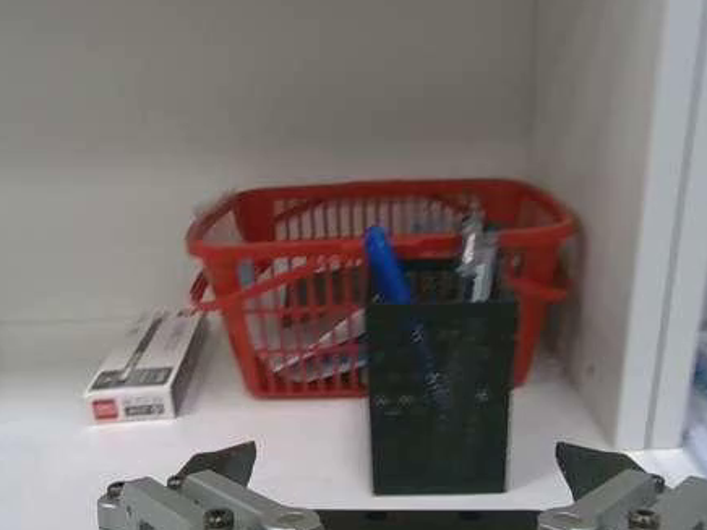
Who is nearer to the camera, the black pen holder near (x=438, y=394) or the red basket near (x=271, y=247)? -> Going with the black pen holder.
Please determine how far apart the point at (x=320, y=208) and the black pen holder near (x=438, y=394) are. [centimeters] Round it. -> I'd say 27cm.
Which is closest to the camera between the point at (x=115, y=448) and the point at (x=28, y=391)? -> The closer one is the point at (x=115, y=448).
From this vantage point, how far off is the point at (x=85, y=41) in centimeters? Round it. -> Roughly 52cm.
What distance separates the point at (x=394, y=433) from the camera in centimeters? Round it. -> I'd estimate 32cm.
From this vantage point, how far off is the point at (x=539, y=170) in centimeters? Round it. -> It's roughly 50cm from the lens.
